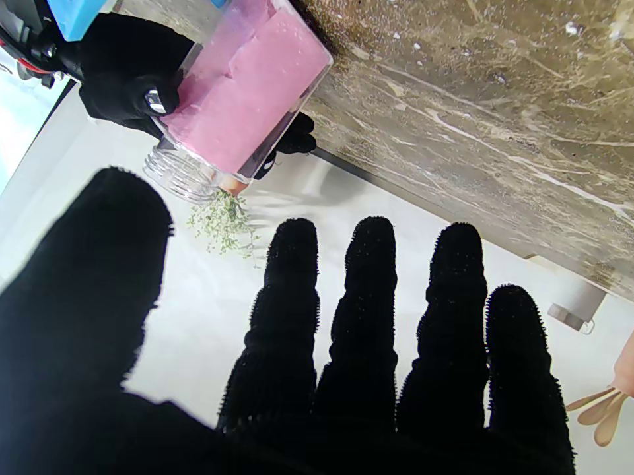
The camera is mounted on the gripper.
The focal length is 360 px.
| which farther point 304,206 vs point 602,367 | point 304,206 |
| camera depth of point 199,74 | 8 in |
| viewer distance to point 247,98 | 8 in |
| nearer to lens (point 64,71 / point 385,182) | point 64,71 |
